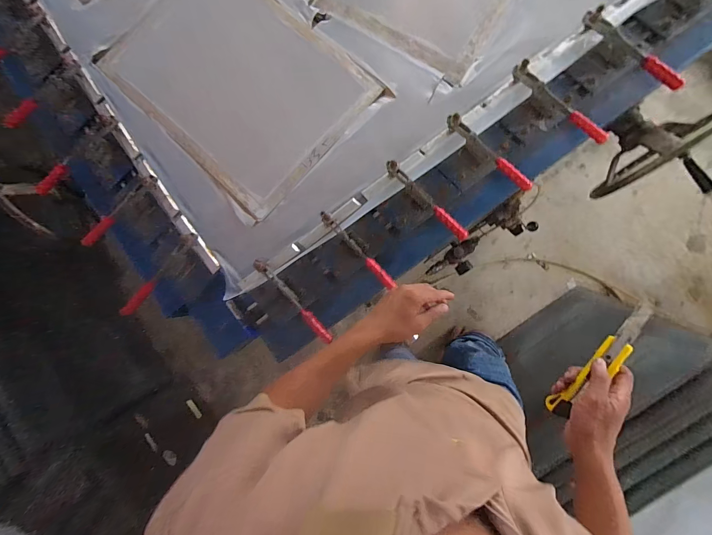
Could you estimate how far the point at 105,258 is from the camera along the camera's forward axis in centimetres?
69.4

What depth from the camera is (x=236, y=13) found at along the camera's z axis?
2.631 feet

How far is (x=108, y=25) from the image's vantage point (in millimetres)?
795

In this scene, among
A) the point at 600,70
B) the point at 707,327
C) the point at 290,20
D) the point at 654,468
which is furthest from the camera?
the point at 707,327

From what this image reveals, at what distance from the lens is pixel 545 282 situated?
4.456 feet

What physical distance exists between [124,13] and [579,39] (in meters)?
1.063

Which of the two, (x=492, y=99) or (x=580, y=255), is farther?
(x=580, y=255)

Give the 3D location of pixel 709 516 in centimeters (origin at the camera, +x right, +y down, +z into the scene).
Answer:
(89.8, 63.2, 81.6)

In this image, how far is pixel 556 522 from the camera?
0.816 ft

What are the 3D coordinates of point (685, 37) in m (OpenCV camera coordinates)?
(0.694, -0.484, 0.679)

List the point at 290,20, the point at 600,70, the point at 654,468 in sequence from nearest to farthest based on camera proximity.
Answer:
the point at 600,70
the point at 290,20
the point at 654,468

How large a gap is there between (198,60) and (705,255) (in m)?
1.952

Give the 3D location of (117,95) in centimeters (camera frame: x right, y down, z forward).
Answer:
(-58.1, -41.7, 76.7)

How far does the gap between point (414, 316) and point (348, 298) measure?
0.268m

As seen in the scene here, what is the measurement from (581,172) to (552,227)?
244 millimetres

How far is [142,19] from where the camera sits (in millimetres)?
797

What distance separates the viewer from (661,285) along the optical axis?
4.230ft

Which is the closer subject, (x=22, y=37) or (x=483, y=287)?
(x=22, y=37)

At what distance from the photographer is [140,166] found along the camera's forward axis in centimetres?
74.3

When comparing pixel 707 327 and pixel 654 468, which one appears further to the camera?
pixel 707 327

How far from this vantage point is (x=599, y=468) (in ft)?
1.313

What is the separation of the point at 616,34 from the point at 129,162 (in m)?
1.075

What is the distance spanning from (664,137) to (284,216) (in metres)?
0.777
